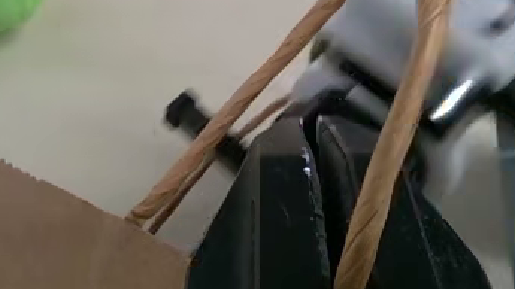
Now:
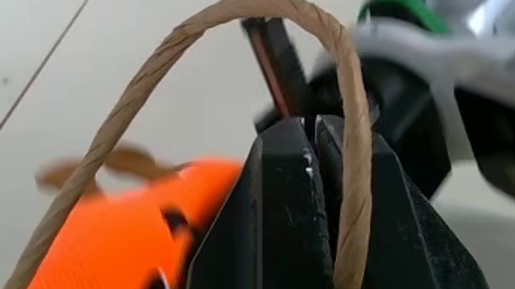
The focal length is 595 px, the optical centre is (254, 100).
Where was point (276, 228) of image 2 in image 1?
on the gripper
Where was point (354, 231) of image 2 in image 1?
on the gripper
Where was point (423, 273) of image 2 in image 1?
on the gripper
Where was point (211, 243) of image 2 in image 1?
on the gripper
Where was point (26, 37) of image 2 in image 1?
out of view
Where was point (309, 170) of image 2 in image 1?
on the gripper
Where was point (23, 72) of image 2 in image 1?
out of view
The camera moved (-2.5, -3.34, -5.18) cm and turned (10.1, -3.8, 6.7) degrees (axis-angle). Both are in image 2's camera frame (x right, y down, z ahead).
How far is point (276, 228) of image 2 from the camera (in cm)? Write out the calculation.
Match in image 1: it moves with the camera, so can't triangulate
Depth by eye ≈ 6.5 cm
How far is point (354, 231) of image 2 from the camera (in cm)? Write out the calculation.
Match in image 1: it moves with the camera, so can't triangulate
Depth by eye ≈ 6.5 cm
